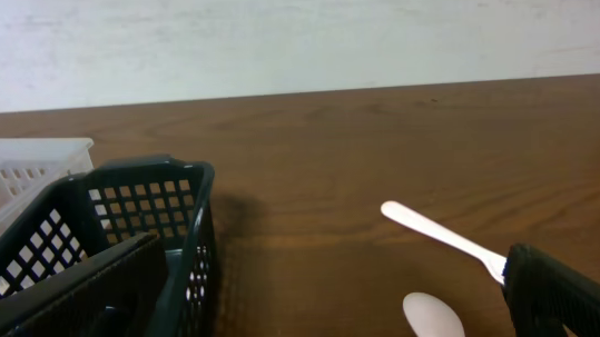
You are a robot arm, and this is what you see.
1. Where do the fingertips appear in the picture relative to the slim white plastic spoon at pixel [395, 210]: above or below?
below
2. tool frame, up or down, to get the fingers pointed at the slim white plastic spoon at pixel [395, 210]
down
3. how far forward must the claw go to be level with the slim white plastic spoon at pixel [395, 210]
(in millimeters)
221
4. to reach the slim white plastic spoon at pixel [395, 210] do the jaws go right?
yes
